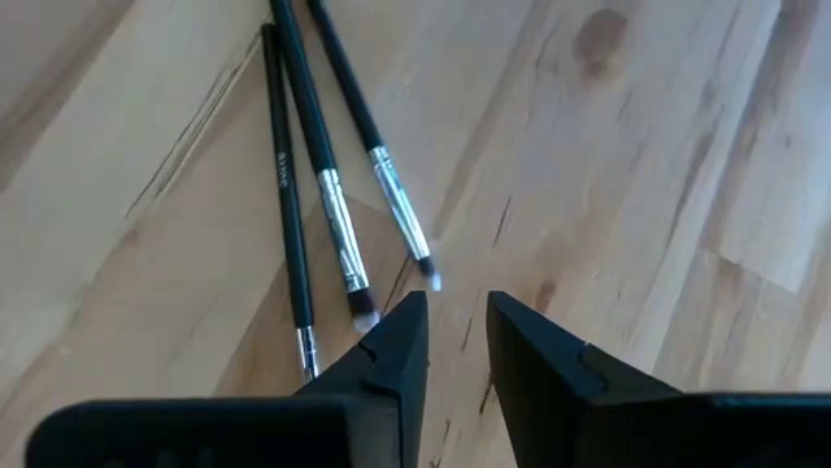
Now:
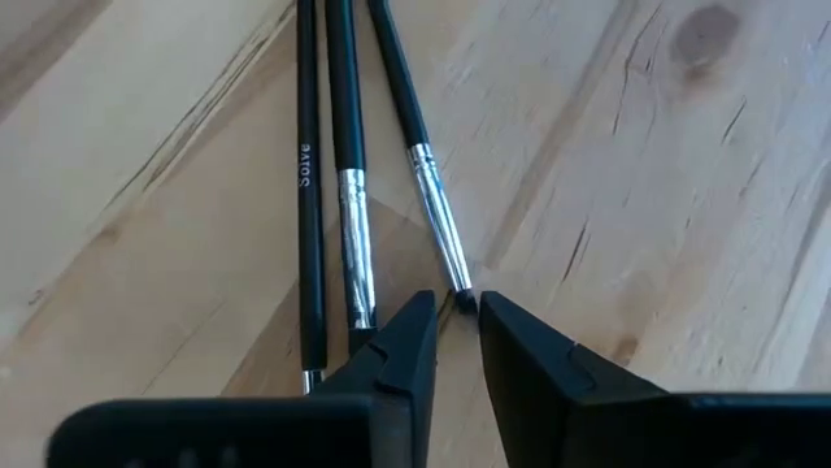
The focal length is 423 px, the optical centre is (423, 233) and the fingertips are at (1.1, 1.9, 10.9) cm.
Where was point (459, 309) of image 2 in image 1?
[419, 270]
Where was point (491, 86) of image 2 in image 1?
[427, 94]
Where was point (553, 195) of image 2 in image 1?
[482, 177]
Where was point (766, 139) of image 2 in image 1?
[651, 116]
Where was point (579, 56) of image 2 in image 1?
[498, 62]
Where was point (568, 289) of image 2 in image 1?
[499, 250]
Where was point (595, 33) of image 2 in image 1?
[510, 42]
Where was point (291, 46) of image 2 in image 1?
[260, 71]
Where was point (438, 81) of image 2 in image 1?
[383, 92]
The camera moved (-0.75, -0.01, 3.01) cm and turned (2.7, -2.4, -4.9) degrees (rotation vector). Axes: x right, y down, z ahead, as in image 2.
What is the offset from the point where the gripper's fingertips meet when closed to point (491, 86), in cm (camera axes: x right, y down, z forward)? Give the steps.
Match in image 1: (427, 94)
Lens distortion: small
Without the rotation = (427, 94) rotated by (-2.7, 2.4, 4.9) degrees = (455, 117)
Parallax in x = 455 - 491 = -36 px
Pixels from centre = 455 - 423 = 32 px
Depth = (focal length · move right - pixels from centre · move ahead) / parallax = (423 · (-0.75) - 32 · 3.01) / (-36) = (-317.25 - 96.32) / (-36) = -413.57 / (-36) = 11.5 cm
Right of the camera = (x - centre x) · depth / focal length = (491 - 423) · 11.5 / 423 = 1.8 cm
Down from the camera = (y - centre y) · depth / focal length = (86 - 233) · 11.5 / 423 = -4.0 cm
Offset = (right, down, depth) - fingertips = (1.8, -4.0, 11.5) - (1.1, 1.9, 10.9) = (0.7, -5.9, 0.6) cm
Between the fingers? no
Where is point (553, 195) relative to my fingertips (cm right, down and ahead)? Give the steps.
Match in image 1: (482, 177)
Lens distortion: small
Without the rotation = (482, 177) rotated by (-2.7, 2.4, 4.9) degrees = (504, 203)
Parallax in x = 504 - 553 = -49 px
Pixels from centre = 504 - 423 = 81 px
Depth = (focal length · move right - pixels from centre · move ahead) / parallax = (423 · (-0.75) - 81 · 3.01) / (-49) = (-317.25 - 243.81) / (-49) = -561.06 / (-49) = 11.5 cm
Right of the camera = (x - centre x) · depth / focal length = (553 - 423) · 11.5 / 423 = 3.5 cm
Down from the camera = (y - centre y) · depth / focal length = (195 - 233) · 11.5 / 423 = -1.0 cm
Offset = (right, down, depth) - fingertips = (3.5, -1.0, 11.5) - (1.1, 1.9, 10.9) = (2.4, -2.9, 0.6) cm
Between the fingers? no
